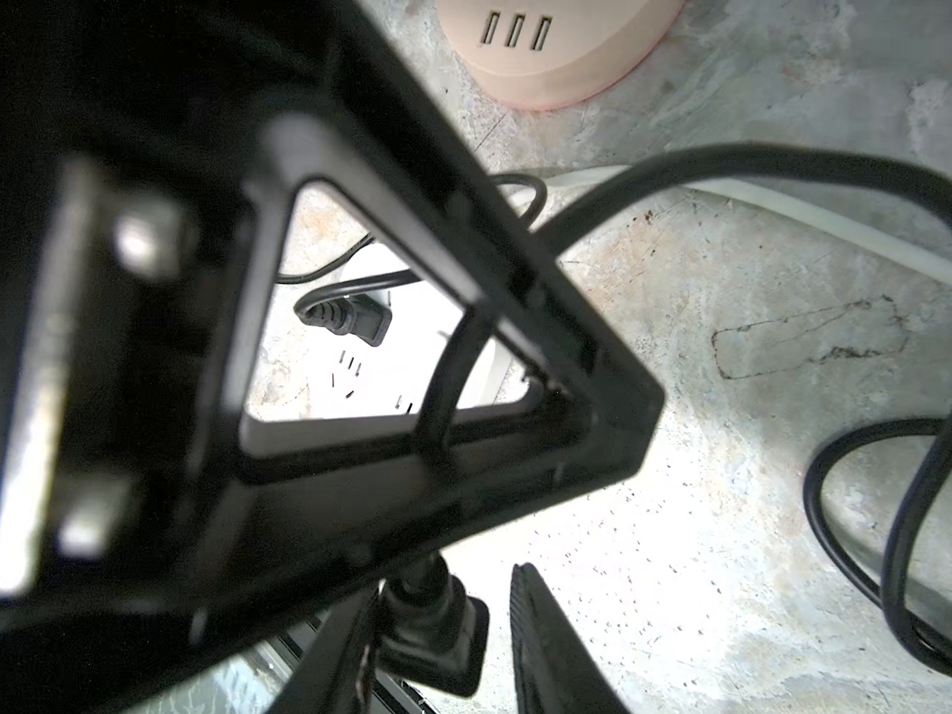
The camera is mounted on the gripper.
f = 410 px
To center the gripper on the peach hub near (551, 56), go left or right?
Right for the peach hub near (551, 56).

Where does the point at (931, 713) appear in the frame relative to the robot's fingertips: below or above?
The point at (931, 713) appears below the robot's fingertips in the frame.

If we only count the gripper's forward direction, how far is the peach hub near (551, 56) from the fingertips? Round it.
Estimated 13 centimetres.

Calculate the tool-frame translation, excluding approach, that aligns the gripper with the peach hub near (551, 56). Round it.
The gripper should go 4 centimetres to the right and 12 centimetres up.

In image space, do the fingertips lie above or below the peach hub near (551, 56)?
In the photo, the fingertips are below the peach hub near (551, 56).

